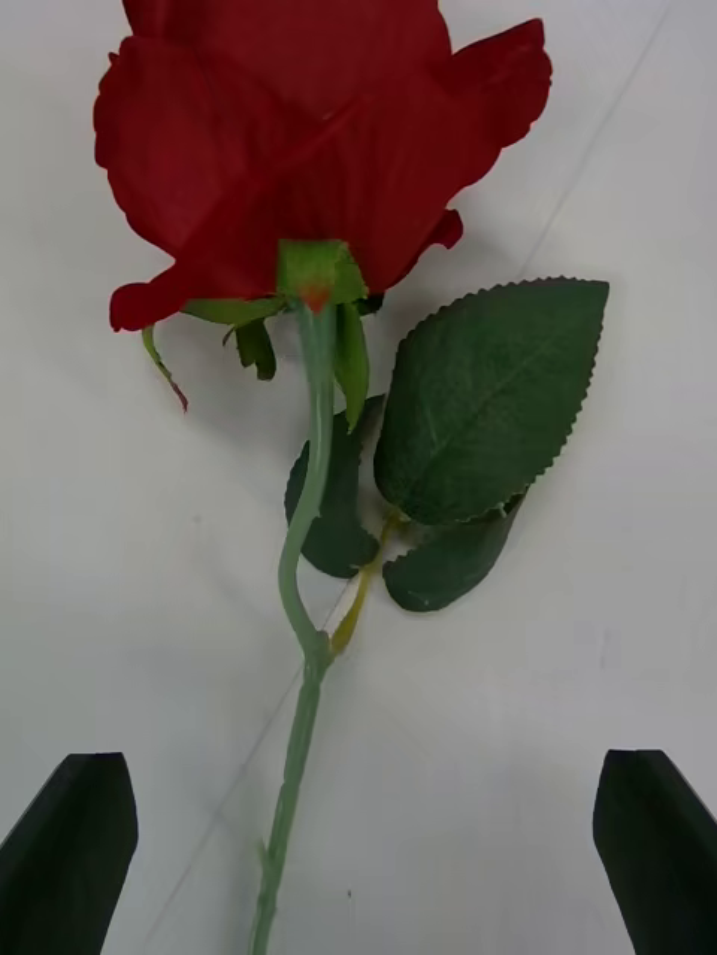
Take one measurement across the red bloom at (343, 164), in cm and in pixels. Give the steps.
Physical span ≈ 7.2 cm
Edges: (100, 164), (492, 164)
Span in the image = 492 - 100 = 392 px
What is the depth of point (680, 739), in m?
0.163
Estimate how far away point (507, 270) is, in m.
0.153
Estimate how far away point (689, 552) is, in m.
0.159
